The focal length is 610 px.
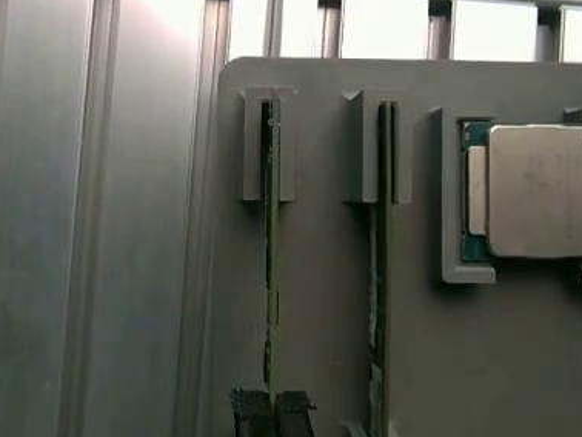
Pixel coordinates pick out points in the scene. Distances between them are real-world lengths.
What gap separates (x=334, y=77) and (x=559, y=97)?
0.08 meters

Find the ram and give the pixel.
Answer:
(271, 263)

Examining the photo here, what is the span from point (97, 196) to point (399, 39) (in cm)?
12.1

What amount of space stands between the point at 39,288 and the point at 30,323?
1.3 centimetres

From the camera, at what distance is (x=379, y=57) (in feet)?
0.71

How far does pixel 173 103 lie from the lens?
211mm

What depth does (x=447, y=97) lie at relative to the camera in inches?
8.33

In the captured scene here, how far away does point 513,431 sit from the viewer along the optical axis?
216 mm

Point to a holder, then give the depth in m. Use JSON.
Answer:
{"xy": [488, 370], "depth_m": 0.215}

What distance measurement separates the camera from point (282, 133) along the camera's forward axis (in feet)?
0.61

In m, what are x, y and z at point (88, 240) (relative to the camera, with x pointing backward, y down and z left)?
(-0.209, 0.008, 0.071)

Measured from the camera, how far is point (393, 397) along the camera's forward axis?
212 mm

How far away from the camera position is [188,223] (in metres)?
0.21

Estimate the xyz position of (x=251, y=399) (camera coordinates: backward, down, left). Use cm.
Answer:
(-13.3, 3.9, 0.9)

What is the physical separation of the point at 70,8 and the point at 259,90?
8.0 centimetres

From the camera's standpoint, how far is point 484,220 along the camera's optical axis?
0.660 feet
